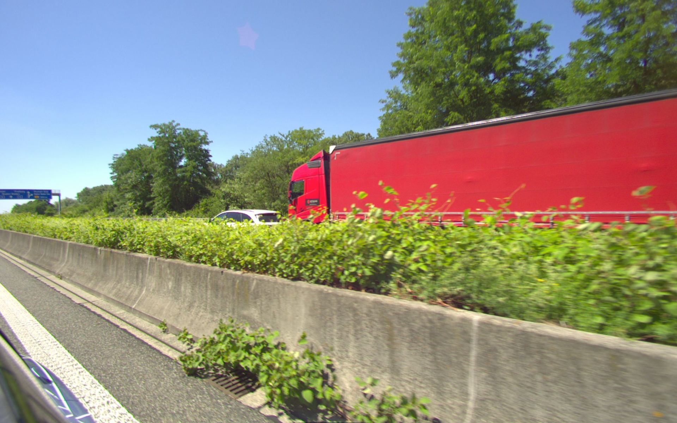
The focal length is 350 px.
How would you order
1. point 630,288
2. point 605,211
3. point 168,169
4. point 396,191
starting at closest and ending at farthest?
point 630,288
point 396,191
point 605,211
point 168,169

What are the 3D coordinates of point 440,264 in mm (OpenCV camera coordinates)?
(818, 407, 2692)

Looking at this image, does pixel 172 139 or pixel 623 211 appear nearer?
pixel 623 211

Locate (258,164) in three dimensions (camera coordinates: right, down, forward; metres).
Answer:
(-8.71, -5.24, 41.30)

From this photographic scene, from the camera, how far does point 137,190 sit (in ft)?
215

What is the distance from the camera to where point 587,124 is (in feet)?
29.0

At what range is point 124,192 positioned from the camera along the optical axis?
68.9 meters

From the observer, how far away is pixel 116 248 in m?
7.01

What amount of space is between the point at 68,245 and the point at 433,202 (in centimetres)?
923

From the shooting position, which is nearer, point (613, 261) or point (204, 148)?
point (613, 261)

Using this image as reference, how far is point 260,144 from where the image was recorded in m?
47.5

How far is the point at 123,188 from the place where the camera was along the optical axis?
69474 millimetres

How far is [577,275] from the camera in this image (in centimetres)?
215

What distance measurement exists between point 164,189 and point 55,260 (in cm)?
4892

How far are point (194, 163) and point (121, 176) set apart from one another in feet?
82.0

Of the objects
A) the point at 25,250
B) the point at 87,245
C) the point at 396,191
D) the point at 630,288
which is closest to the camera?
the point at 630,288

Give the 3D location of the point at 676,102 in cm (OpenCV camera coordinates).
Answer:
(760, -232, 779)

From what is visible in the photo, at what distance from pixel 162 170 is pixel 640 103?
5716cm

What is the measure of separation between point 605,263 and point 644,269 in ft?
0.91

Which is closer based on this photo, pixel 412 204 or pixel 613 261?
pixel 613 261

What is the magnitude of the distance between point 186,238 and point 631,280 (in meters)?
5.18

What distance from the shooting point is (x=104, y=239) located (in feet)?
23.7

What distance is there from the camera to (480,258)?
251 cm
